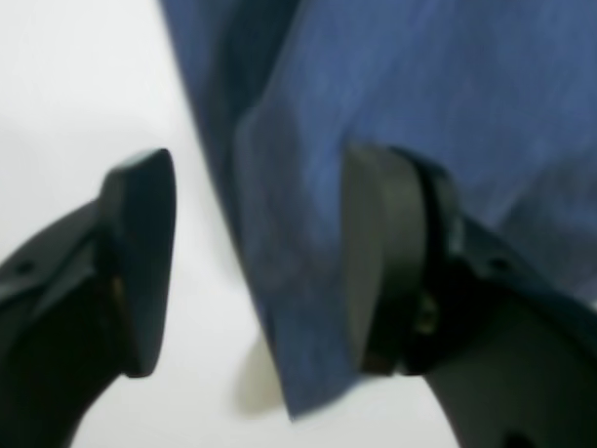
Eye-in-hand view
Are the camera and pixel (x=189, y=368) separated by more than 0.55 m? No.
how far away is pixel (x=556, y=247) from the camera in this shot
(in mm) 206 mm.
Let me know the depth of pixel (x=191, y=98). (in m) 0.201 m.
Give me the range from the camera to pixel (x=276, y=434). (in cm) 22.4 cm.
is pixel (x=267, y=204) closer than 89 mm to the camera No.
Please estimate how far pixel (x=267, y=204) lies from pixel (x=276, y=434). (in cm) 9.9 cm.
